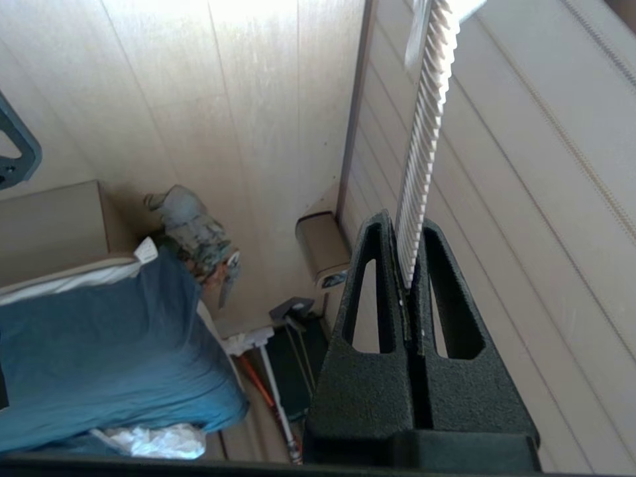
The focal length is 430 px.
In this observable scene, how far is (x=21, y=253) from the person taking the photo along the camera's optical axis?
113.7 cm

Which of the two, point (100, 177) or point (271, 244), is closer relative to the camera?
point (100, 177)

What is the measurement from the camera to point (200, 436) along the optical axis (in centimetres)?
171.3

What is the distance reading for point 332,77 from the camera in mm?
1201

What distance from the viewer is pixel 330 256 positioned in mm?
1756

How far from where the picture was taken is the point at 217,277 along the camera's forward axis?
72.61 inches

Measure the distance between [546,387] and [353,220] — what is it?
39.34 inches

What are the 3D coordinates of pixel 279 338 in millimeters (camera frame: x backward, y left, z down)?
(-2731, 234, 628)

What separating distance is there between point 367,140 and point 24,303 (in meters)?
0.949

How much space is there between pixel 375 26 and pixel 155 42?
1.627ft

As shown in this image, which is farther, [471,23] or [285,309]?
[285,309]

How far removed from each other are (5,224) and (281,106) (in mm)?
774

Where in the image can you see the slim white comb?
(426, 132)

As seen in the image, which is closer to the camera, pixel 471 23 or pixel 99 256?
pixel 471 23

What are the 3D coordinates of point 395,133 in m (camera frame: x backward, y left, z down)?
(-1.071, -0.200, -0.266)

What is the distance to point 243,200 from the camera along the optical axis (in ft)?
5.077

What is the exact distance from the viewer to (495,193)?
0.746m

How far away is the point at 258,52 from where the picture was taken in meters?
1.064
